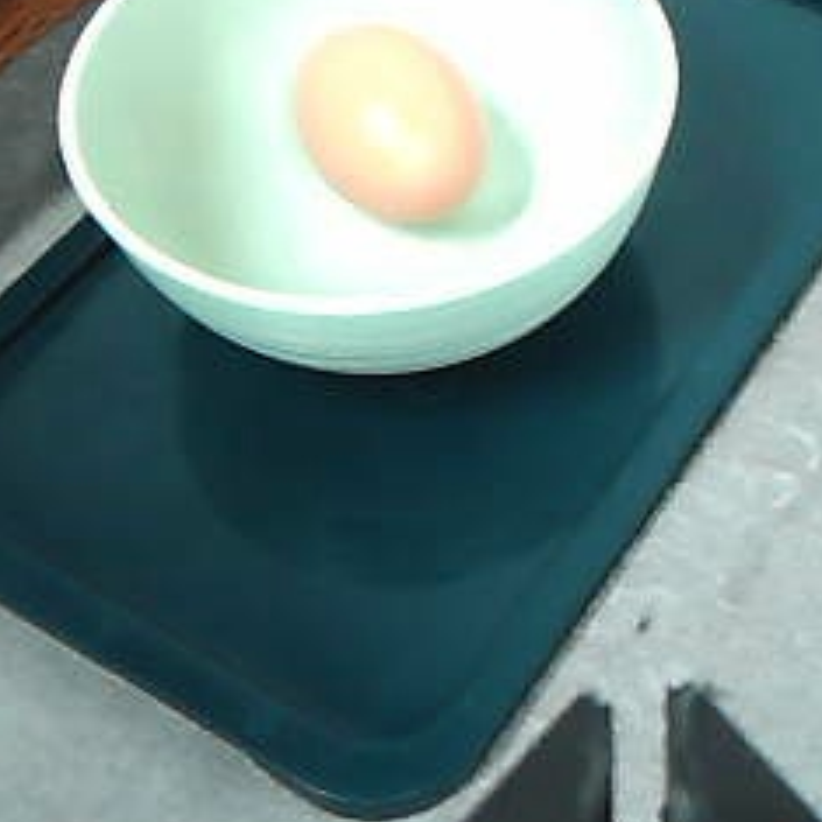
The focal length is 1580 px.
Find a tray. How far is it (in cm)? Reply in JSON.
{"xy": [337, 564], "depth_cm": 34.5}
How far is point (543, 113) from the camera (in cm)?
38.8
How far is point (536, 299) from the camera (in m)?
0.338
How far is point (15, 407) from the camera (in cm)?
36.9
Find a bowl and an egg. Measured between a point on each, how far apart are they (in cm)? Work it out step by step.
Bowl: pixel (180, 145), depth ~ 36.7 cm
Egg: pixel (390, 124), depth ~ 38.5 cm
Offset in the image plane ~ 4.6 cm
Depth offset = 38.5 - 36.7 = 1.8 cm
Distance = sqrt(offset in the image plane**2 + depth offset**2) = sqrt(4.6**2 + 1.8**2) = 4.9 cm
